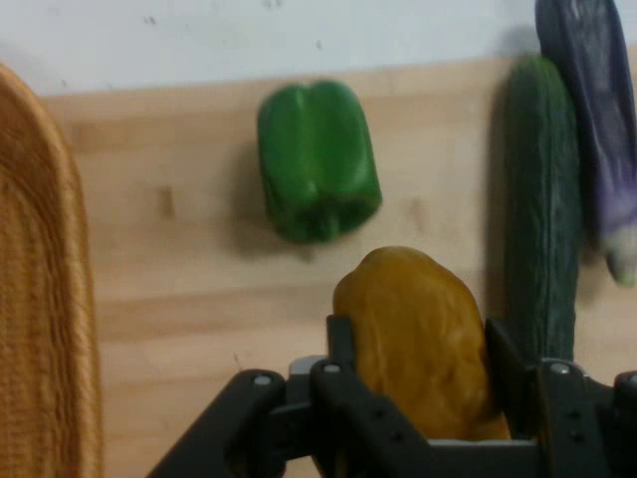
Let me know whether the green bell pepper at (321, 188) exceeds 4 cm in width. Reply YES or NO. YES
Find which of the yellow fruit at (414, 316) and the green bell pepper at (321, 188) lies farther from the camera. green bell pepper
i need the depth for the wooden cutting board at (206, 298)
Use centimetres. 35.3
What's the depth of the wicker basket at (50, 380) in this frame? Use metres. 0.338
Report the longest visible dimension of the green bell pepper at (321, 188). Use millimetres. 86
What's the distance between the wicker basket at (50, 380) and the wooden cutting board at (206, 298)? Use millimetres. 96
